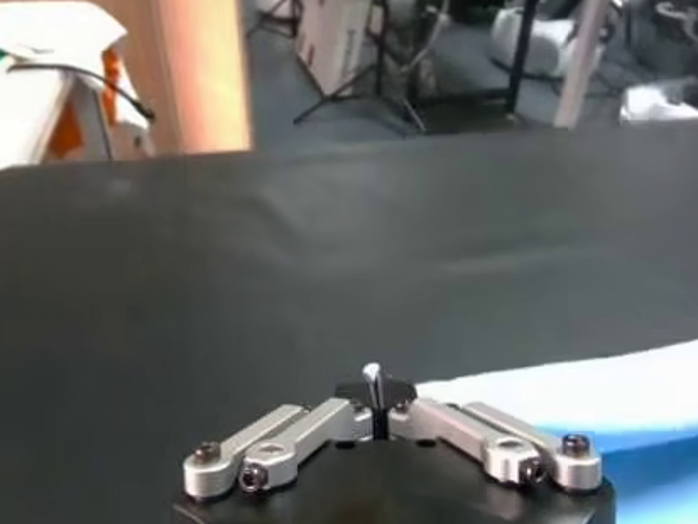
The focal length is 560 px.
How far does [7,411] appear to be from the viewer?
0.985 ft

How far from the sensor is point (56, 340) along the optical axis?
34.0cm

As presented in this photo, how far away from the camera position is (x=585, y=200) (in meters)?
0.474

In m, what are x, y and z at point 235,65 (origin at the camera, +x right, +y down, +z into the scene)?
(-0.282, -0.490, 1.376)

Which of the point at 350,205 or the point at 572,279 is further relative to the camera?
the point at 350,205

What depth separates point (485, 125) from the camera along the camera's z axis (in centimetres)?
238.4

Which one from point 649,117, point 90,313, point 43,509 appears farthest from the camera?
point 649,117

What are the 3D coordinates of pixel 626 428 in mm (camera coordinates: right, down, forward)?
(128, 77, 255)

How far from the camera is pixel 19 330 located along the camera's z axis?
0.345 meters

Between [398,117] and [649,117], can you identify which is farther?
[398,117]

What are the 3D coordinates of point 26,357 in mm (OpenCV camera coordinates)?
(-192, 56, 329)

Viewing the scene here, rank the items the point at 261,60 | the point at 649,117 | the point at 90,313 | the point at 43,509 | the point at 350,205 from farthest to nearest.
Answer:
the point at 261,60, the point at 649,117, the point at 350,205, the point at 90,313, the point at 43,509

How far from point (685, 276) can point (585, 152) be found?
0.180 metres

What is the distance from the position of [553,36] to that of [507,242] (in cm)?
261.2

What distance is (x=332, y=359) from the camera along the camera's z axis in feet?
1.098

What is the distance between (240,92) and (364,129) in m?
1.008

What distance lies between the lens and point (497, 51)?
2992mm

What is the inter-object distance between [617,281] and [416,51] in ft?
6.566

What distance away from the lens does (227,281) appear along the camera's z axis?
1.260ft

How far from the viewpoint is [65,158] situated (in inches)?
41.07

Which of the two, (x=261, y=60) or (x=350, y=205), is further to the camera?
(x=261, y=60)

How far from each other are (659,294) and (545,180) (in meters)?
0.154

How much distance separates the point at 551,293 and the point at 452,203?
121 mm
